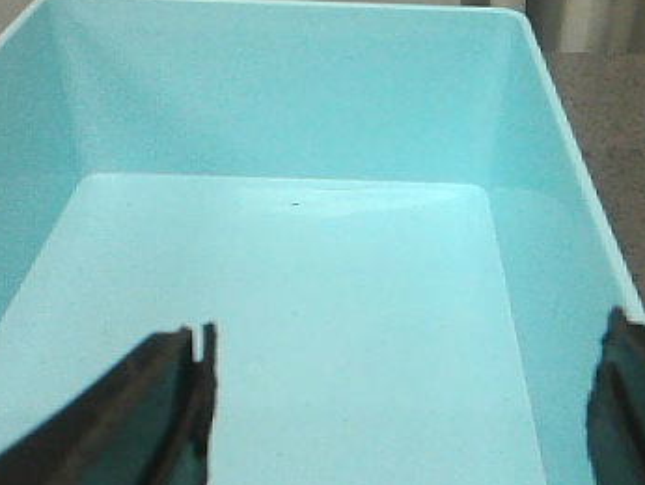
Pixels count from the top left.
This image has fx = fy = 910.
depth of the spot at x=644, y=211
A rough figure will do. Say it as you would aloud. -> forty-nine centimetres
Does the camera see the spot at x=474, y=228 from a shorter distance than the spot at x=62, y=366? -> no
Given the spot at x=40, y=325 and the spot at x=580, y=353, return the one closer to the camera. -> the spot at x=580, y=353
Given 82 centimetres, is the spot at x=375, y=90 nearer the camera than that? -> yes
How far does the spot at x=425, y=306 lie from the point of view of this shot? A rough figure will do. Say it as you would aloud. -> forty-one centimetres
